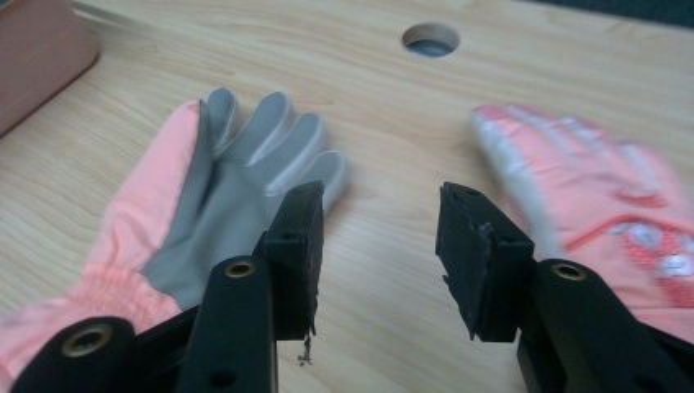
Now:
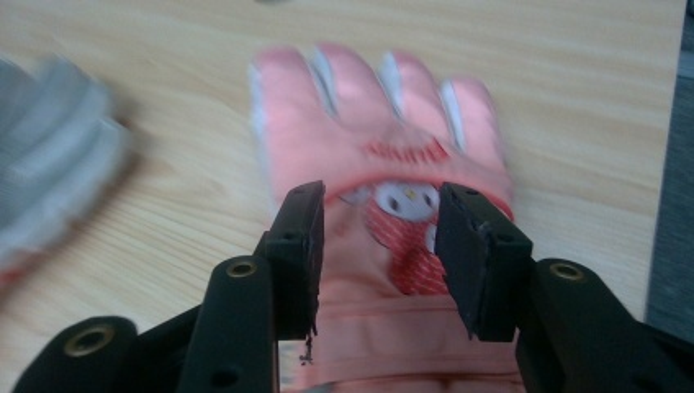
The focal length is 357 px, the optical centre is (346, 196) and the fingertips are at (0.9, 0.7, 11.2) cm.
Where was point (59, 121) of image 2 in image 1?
[294, 149]
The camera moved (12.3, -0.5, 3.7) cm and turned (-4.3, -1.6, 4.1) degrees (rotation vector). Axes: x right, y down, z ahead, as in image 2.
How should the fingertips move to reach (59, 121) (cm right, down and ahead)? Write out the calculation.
Same point in image 1: (294, 149)
Lens distortion: small
Corrected for the turn = (294, 149) rotated by (4.3, 1.6, -4.1) degrees = (299, 125)
Parallax in x = 299 - 59 = 240 px
Pixels from centre = 299 - 346 = -47 px
Depth = (focal length · move right - pixels from centre · move ahead) / parallax = (357 · 12.3 - (-47) · 3.7) / 240 = (4391.1 - (-173.9)) / 240 = 4565 / 240 = 19.0 cm
Right of the camera = (x - centre x) · depth / focal length = (59 - 346) · 19.0 / 357 = -15.3 cm
Down from the camera = (y - centre y) · depth / focal length = (121 - 196) · 19.0 / 357 = -4.0 cm
From the fingertips = (right, down, depth) - fingertips = (-15.3, -4.0, 19.0) - (0.9, 0.7, 11.2) = (-16.2, -4.7, 7.8) cm
Between the fingers? no
